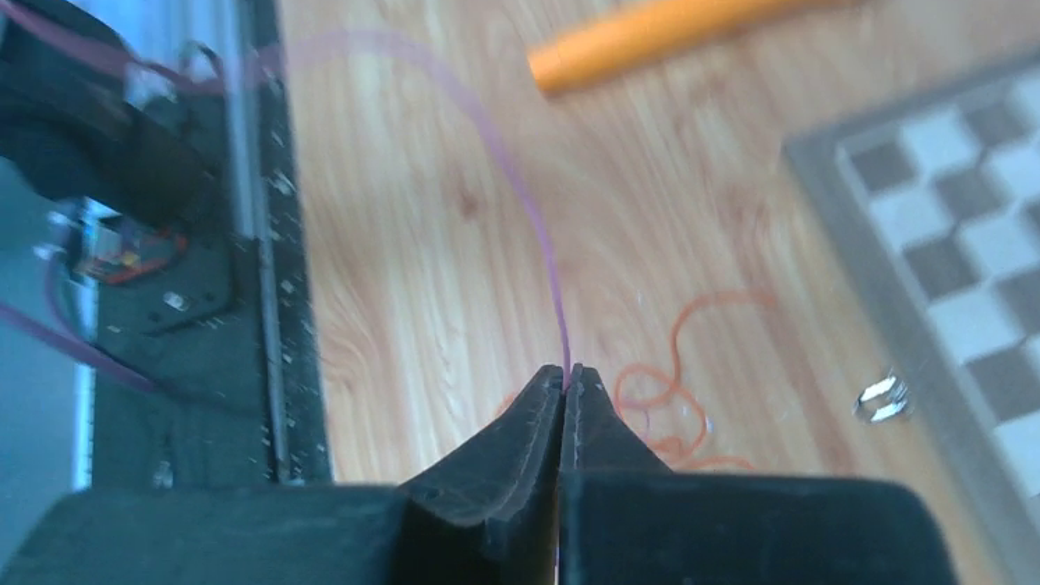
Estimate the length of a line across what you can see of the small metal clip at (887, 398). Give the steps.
Actual size: about 2.7 cm
Edge pixels: (860, 418), (905, 386)
Apparent size = sqrt((905 - 860)^2 + (418 - 386)^2) = 55 px
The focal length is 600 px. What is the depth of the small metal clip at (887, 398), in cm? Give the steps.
Depth = focal length * actual size / apparent size = 600 * 2.7 / 55 = 29.5 cm
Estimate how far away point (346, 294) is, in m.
0.379
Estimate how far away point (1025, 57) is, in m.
0.317
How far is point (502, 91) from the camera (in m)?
0.407
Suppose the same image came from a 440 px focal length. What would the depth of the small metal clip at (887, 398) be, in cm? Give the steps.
Depth = focal length * actual size / apparent size = 440 * 2.7 / 55 = 21.6 cm
